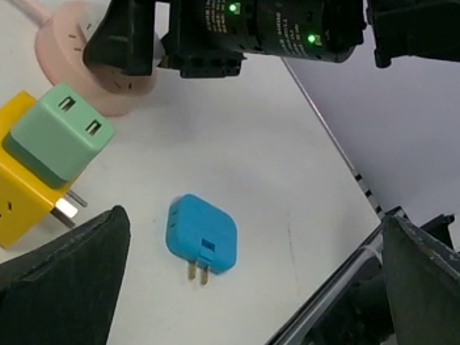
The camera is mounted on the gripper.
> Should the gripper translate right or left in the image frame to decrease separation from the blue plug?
left
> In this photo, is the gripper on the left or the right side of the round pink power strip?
right
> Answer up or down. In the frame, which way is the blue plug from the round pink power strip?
down
